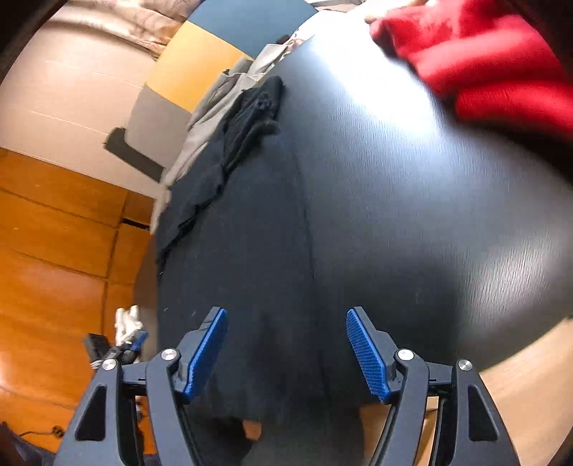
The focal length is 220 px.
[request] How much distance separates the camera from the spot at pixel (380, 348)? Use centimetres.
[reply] The camera is 8 cm from the spot at pixel (380, 348).
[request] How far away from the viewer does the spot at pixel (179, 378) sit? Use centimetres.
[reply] Depth: 6 cm.
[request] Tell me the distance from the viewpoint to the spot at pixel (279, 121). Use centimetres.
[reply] It's 25 cm away.
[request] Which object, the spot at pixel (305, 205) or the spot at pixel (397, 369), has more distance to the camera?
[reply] The spot at pixel (305, 205) is the farther one.
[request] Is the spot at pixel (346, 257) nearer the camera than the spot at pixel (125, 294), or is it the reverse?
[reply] The nearer one is the spot at pixel (346, 257).
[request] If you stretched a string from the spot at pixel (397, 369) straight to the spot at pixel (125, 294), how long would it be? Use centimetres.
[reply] It's about 141 cm.
